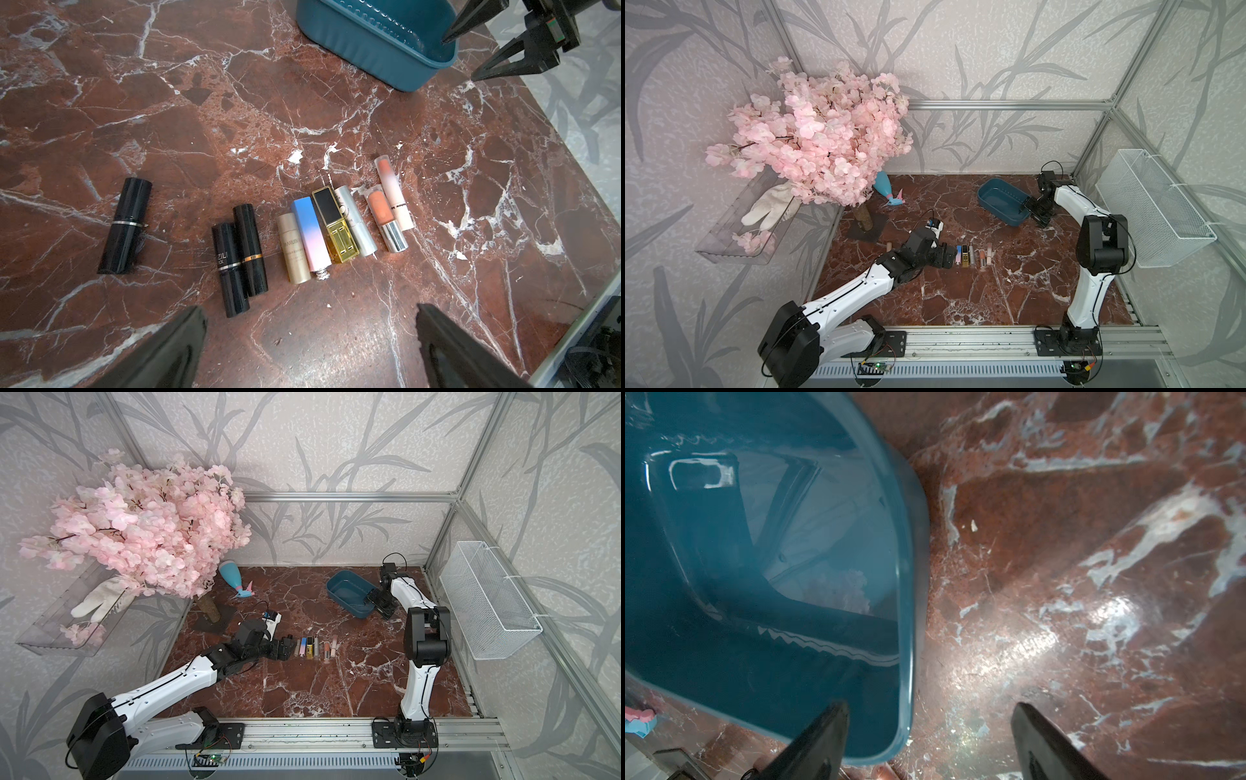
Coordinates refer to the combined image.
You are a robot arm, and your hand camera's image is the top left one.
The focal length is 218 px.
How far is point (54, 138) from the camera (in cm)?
19.9
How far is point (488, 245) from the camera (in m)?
0.307
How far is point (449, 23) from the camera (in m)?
0.345
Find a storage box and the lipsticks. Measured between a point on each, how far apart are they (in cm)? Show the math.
Storage box: at (369, 46), depth ≈ 29.5 cm
Lipsticks: at (310, 232), depth ≈ 22.1 cm
Difference in the image plane ≈ 23.8 cm
Depth difference = 29.5 - 22.1 = 7.4 cm
Straight-line distance = √(difference in the image plane² + depth difference²) = √(23.8² + 7.4²) = 24.9 cm
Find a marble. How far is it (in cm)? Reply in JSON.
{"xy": [202, 100], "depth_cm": 24.9}
